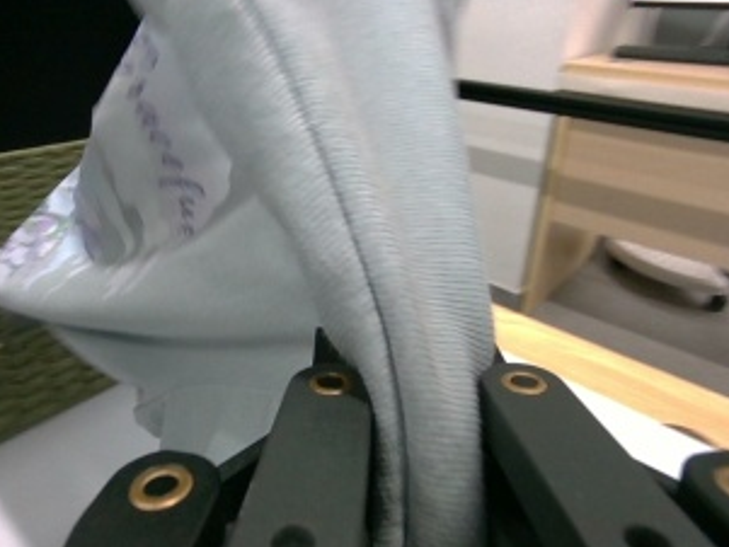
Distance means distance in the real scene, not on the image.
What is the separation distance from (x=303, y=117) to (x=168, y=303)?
0.358ft

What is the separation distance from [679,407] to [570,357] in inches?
3.53

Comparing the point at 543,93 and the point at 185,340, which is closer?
the point at 185,340

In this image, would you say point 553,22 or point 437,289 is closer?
point 437,289

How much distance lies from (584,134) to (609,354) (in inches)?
38.81

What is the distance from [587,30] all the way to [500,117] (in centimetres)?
28.3

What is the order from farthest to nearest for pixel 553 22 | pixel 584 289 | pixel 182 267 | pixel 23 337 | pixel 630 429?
pixel 584 289 > pixel 553 22 > pixel 630 429 > pixel 23 337 > pixel 182 267

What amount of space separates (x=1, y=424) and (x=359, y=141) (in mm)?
363

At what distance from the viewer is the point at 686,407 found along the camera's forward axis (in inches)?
16.52

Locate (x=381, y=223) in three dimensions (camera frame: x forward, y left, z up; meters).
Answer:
(0.077, -0.002, 0.007)

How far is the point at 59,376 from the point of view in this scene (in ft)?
1.154

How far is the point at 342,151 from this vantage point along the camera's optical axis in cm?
7.8

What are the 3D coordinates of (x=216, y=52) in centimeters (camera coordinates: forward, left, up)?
(8.1, 2.3, 3.5)

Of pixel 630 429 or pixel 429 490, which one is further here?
pixel 630 429

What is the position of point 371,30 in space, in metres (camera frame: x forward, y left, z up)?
(0.087, -0.001, 0.041)

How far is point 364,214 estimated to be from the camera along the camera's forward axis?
0.252 feet

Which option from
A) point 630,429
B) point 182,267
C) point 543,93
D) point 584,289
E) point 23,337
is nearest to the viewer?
point 182,267

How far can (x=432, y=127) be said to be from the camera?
0.086 meters

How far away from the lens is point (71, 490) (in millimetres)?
306

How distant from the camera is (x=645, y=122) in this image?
94.2cm

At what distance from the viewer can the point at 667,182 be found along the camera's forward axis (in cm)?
123.6

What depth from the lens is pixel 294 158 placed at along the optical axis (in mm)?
78

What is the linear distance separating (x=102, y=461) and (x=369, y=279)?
321 mm
